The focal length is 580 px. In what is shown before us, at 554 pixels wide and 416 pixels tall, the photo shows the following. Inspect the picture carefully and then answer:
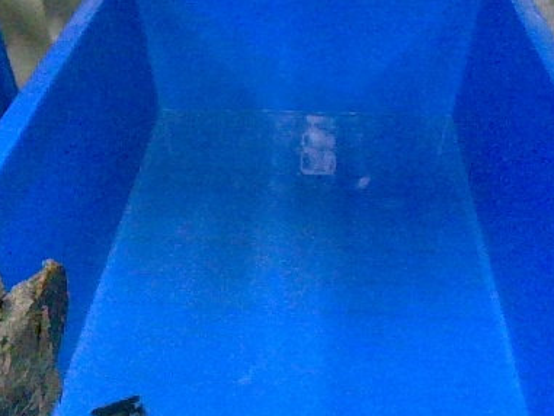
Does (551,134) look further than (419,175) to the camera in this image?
No

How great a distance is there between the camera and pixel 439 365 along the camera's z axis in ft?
1.375

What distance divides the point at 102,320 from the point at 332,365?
17.5cm

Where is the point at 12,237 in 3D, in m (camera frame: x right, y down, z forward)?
(-0.150, 0.017, 0.328)

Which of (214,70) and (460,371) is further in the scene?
(214,70)

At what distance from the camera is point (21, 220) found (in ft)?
1.106

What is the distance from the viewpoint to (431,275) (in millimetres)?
478

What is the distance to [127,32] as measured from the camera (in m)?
0.529

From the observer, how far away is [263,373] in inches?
16.23

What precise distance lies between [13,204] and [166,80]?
1.034 feet

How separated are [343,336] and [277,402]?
0.231 feet

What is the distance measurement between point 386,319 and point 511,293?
0.092 m

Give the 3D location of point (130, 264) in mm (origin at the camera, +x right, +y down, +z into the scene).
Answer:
(-122, 46, 486)

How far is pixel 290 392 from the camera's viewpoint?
40.4 cm

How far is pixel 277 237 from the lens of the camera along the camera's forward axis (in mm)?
507

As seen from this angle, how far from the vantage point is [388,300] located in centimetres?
45.9

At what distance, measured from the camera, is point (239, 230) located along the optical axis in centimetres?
51.4

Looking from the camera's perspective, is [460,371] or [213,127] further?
[213,127]

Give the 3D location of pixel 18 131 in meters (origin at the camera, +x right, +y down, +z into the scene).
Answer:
(-0.153, -0.045, 0.337)

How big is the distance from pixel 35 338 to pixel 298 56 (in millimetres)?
525

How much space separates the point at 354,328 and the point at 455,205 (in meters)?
0.169
